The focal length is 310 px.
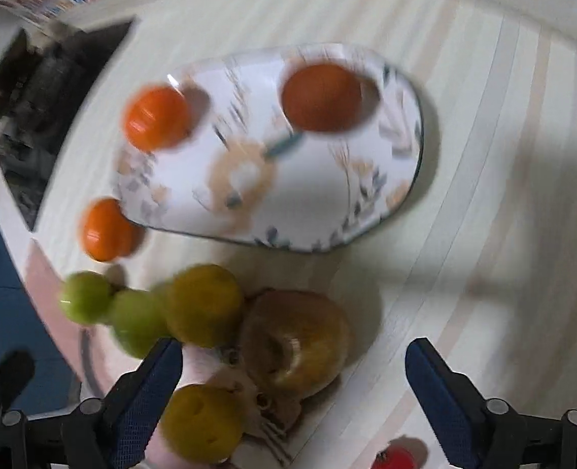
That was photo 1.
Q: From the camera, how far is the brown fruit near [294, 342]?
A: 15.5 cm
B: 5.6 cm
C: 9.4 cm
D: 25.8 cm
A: A: 15.5 cm
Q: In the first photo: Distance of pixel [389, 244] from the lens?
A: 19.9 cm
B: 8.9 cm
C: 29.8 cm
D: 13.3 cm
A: A: 19.9 cm
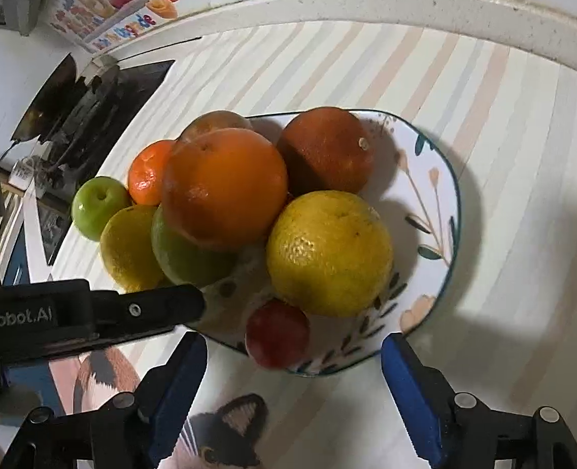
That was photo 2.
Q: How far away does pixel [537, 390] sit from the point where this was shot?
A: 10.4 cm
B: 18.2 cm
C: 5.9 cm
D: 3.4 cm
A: A: 10.4 cm
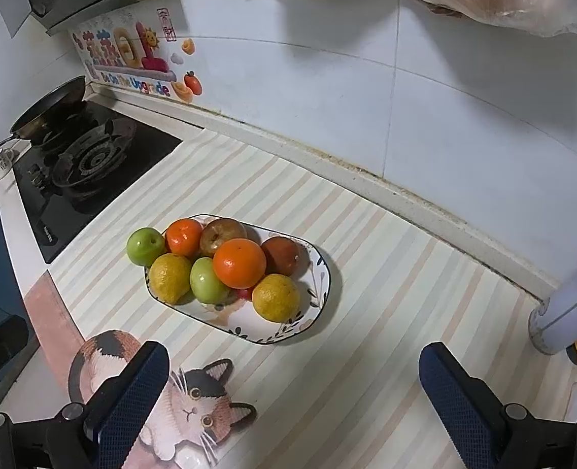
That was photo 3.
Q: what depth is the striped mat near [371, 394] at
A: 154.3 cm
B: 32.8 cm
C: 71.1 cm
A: B: 32.8 cm
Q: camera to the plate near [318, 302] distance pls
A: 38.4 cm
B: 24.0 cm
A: A: 38.4 cm
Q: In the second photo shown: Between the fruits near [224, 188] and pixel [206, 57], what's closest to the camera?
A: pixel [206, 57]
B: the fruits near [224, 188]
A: B: the fruits near [224, 188]
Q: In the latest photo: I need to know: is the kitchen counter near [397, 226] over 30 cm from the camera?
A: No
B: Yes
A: B: Yes
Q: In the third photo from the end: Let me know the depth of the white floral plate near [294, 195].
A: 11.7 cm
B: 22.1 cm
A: B: 22.1 cm
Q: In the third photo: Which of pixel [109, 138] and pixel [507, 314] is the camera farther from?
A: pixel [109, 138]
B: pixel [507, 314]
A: A: pixel [109, 138]
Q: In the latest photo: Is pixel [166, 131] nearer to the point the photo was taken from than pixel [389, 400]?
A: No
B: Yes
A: A: No
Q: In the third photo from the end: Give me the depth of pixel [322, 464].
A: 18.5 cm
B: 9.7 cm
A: A: 18.5 cm
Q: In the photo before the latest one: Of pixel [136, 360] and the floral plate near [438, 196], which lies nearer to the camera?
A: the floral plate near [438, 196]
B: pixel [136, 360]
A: A: the floral plate near [438, 196]
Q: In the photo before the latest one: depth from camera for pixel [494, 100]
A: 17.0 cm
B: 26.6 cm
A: A: 17.0 cm
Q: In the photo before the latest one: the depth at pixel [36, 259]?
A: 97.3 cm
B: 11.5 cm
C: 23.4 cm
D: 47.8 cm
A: D: 47.8 cm
